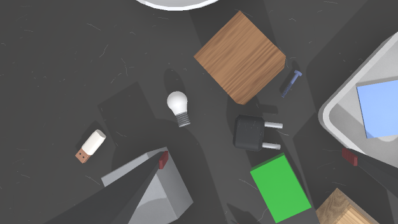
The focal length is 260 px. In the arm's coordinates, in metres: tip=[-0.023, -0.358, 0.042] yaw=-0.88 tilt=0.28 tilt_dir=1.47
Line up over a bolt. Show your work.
Bolt: pixel (292, 82)
Spot straight below the gripper: (264, 137)
Gap right in the image ~ 0.028 m
Gap up in the image ~ 0.051 m
Image right, in the arm's axes = (cos(yaw), sin(yaw)) = (cos(-0.88), sin(-0.88)) = (0.637, -0.771)
Image up, in the arm's axes = (-sin(yaw), cos(yaw)) = (0.771, 0.637)
Move = gap right * image right + gap up * image up = 0.028 * (0.637, -0.771) + 0.051 * (0.771, 0.637) = (0.057, 0.011) m
New position = tip + move = (-0.023, -0.358) + (0.057, 0.011) = (0.034, -0.347) m
Distance to move = sqrt(0.057**2 + 0.011**2) = 0.058 m
Lined up to begin with (within 0.02 m)? 0.058 >= 0.02, so no
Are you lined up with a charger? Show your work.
Charger: pixel (252, 133)
Spot straight below the gripper: (264, 137)
Gap right in the image ~ -0.008 m
Gap up in the image ~ 0.006 m
Image right, in the arm's axes = (cos(yaw), sin(yaw)) = (cos(-0.88), sin(-0.88)) = (0.637, -0.771)
Image up, in the arm's axes = (-sin(yaw), cos(yaw)) = (0.771, 0.637)
Move = gap right * image right + gap up * image up = -0.008 * (0.637, -0.771) + 0.006 * (0.771, 0.637) = (0.000, 0.010) m
New position = tip + move = (-0.023, -0.358) + (0.000, 0.010) = (-0.023, -0.348) m
Distance to move = sqrt(0.000**2 + 0.010**2) = 0.010 m
Lined up (within 0.02 m)? 0.010 < 0.02, so yes
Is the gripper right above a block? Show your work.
Block: pixel (280, 188)
Spot straight below the gripper: (264, 137)
Gap right in the image ~ 0.015 m
Gap up in the image ~ -0.041 m
Image right, in the arm's axes = (cos(yaw), sin(yaw)) = (cos(-0.88), sin(-0.88)) = (0.637, -0.771)
Image up, in the arm's axes = (-sin(yaw), cos(yaw)) = (0.771, 0.637)
Move = gap right * image right + gap up * image up = 0.015 * (0.637, -0.771) + (-0.041) * (0.771, 0.637) = (-0.022, -0.038) m
New position = tip + move = (-0.023, -0.358) + (-0.022, -0.038) = (-0.045, -0.396) m
Distance to move = sqrt((-0.022)**2 + (-0.038)**2) = 0.044 m
Lined up (within 0.02 m)? 0.044 >= 0.02, so no
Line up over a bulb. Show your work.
Bulb: pixel (179, 107)
Spot straight below the gripper: (264, 137)
Gap right in the image ~ -0.077 m
Gap up in the image ~ 0.030 m
Image right, in the arm's axes = (cos(yaw), sin(yaw)) = (cos(-0.88), sin(-0.88)) = (0.637, -0.771)
Image up, in the arm's axes = (-sin(yaw), cos(yaw)) = (0.771, 0.637)
Move = gap right * image right + gap up * image up = -0.077 * (0.637, -0.771) + 0.030 * (0.771, 0.637) = (-0.026, 0.078) m
New position = tip + move = (-0.023, -0.358) + (-0.026, 0.078) = (-0.049, -0.280) m
Distance to move = sqrt((-0.026)**2 + 0.078**2) = 0.082 m
Lined up to begin with (within 0.02 m)? 0.082 >= 0.02, so no
